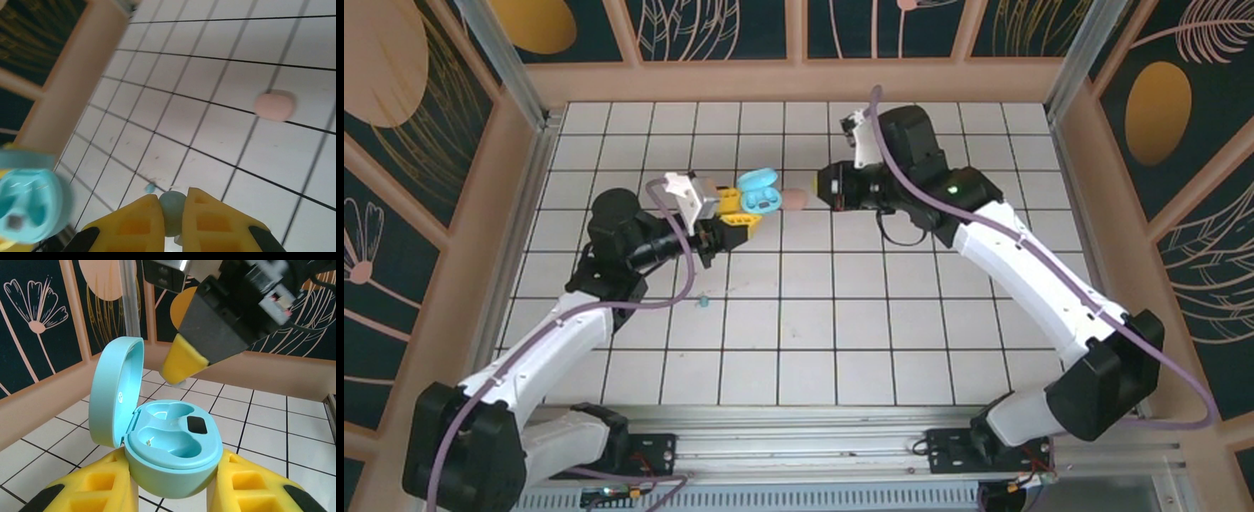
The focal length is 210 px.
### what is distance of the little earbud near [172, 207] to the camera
It's roughly 7.6cm from the lens.

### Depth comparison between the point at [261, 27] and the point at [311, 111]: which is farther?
the point at [261, 27]

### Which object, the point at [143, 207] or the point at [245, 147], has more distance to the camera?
Looks like the point at [245, 147].

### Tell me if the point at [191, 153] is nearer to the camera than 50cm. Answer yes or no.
Yes.

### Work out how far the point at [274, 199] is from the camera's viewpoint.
The camera is 30.7cm from the point at [274, 199].

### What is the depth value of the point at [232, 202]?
33.8cm or so.

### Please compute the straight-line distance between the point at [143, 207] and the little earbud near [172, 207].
The distance is about 1.0cm.

